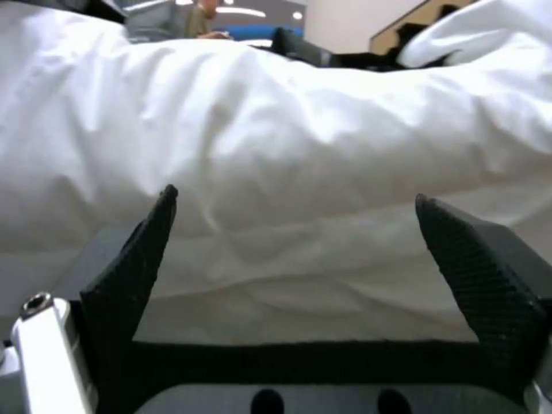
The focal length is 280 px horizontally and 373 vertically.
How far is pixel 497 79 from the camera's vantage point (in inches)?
8.76

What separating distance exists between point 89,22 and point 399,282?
32.6 cm

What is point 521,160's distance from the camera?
0.679 feet

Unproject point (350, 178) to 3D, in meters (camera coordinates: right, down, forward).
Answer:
(0.053, -0.017, 0.204)

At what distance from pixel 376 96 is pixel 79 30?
0.262m

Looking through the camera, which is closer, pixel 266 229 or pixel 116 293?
pixel 116 293

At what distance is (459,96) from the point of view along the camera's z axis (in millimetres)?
214

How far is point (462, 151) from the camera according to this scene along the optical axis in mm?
205

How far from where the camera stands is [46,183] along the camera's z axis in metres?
0.202

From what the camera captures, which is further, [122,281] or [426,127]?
[426,127]

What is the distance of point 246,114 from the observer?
218 mm

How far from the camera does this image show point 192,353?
0.256m

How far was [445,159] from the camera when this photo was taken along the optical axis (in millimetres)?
204

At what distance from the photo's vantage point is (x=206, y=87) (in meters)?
0.226

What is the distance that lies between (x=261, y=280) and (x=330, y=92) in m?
0.125

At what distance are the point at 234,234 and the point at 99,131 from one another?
0.118 meters

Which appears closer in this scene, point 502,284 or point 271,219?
point 502,284

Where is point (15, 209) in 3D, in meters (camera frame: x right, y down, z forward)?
(-0.195, -0.001, 0.203)

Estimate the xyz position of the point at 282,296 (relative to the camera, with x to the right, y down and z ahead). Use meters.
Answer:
(0.003, 0.051, 0.219)

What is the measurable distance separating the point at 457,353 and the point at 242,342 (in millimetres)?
185
